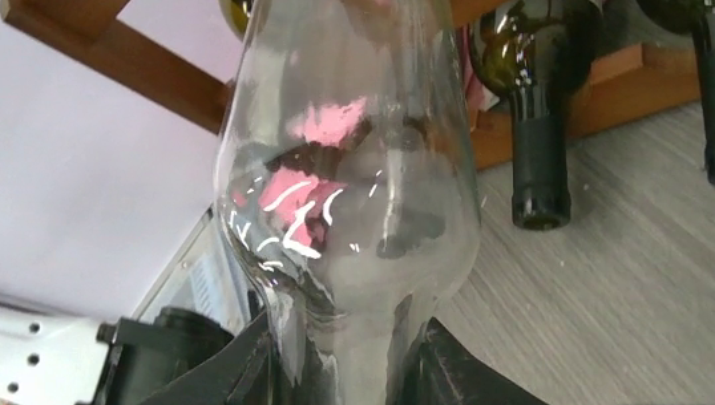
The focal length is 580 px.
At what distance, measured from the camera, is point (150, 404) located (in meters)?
0.085

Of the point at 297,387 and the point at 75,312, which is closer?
the point at 297,387

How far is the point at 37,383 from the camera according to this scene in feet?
1.040

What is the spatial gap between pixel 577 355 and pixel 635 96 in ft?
0.443

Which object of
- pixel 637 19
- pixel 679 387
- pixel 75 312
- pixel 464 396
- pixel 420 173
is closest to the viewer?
pixel 464 396

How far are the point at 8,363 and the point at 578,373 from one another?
1.019ft

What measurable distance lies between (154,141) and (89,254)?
0.165 meters

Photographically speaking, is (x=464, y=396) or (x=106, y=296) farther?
(x=106, y=296)

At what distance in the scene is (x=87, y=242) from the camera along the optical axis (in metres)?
0.650

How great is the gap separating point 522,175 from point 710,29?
0.334 ft

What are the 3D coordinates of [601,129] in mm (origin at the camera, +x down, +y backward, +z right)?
(-41, -330, 138)

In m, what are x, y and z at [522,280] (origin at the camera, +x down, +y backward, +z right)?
(0.045, -0.328, 0.095)

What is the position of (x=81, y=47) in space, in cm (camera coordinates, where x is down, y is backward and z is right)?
(-8.2, -31.4, -14.7)

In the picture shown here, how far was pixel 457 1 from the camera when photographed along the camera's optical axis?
10.05 inches

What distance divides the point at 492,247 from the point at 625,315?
0.095 meters

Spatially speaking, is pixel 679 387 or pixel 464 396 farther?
pixel 679 387

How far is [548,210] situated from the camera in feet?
0.949

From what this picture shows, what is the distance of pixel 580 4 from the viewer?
317mm

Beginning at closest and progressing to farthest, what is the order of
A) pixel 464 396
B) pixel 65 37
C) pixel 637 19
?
pixel 464 396 → pixel 65 37 → pixel 637 19

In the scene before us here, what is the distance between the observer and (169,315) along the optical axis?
1.176 ft

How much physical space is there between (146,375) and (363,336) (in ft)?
0.870

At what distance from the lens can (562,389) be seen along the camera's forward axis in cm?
28.3

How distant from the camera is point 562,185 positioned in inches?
11.64
